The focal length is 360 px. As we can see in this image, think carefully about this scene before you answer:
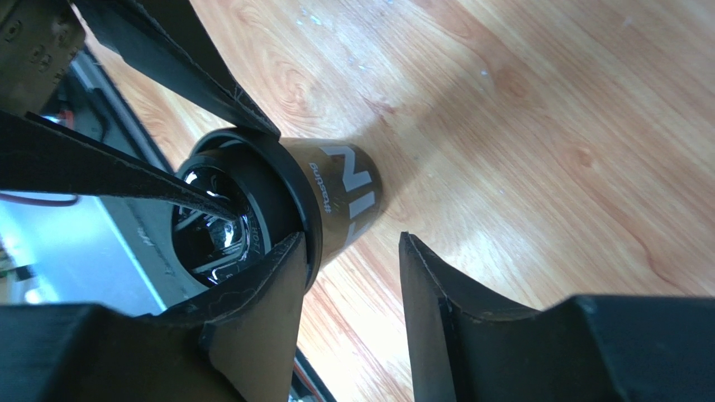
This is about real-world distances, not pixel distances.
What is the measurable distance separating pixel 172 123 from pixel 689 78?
372 millimetres

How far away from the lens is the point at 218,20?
0.283 m

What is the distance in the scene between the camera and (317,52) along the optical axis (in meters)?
0.239

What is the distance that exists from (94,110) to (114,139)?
4.2 cm

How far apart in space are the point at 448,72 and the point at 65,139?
172mm

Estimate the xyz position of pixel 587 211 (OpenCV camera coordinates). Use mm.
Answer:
(114, 6, 173)

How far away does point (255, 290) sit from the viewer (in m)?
0.087

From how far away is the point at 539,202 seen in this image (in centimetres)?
18.4

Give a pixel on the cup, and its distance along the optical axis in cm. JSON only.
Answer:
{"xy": [348, 188], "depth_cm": 18.3}

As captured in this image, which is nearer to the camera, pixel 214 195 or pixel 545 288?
pixel 214 195

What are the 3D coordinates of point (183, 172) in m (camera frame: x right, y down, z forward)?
(-0.075, -0.012, 0.158)

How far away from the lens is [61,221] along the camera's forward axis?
1.847ft

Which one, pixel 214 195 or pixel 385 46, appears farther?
pixel 385 46

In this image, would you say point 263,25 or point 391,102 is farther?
point 263,25

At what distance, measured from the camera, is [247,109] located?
0.456ft

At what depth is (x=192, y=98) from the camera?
0.143 m

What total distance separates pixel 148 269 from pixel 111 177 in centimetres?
38.0

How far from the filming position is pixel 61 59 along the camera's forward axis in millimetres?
127
